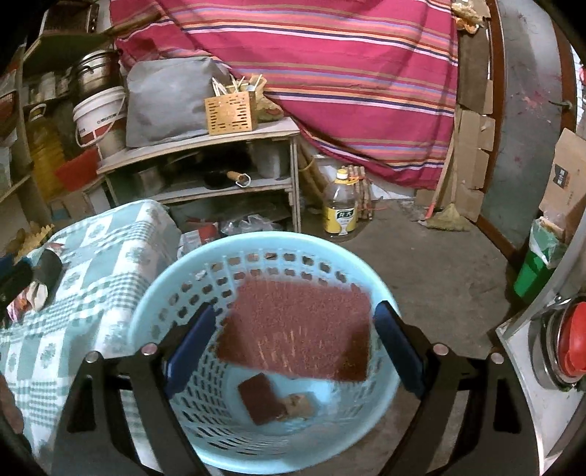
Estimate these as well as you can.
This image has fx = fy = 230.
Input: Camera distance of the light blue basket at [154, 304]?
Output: 19.4 cm from the camera.
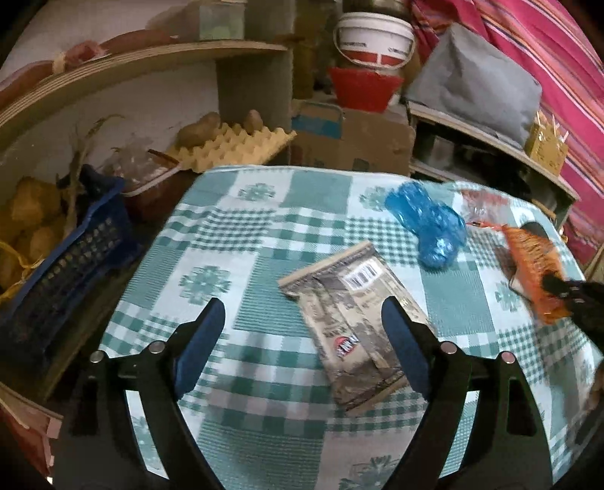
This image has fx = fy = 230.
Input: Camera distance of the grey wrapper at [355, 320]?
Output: 16.4 cm from the camera.
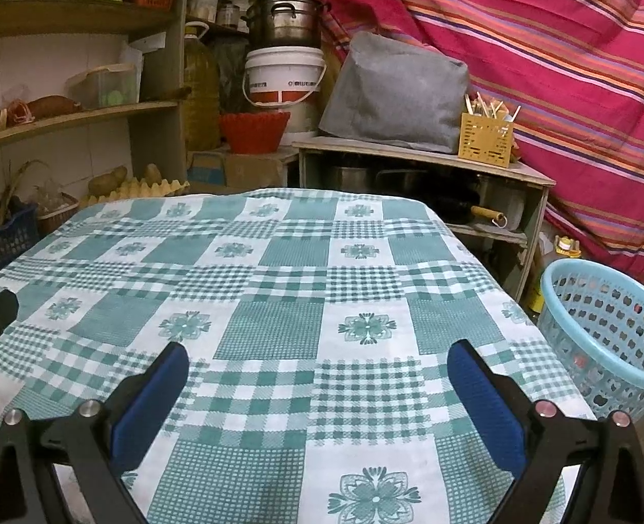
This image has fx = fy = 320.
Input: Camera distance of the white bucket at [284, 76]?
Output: 96.4 cm from the camera.
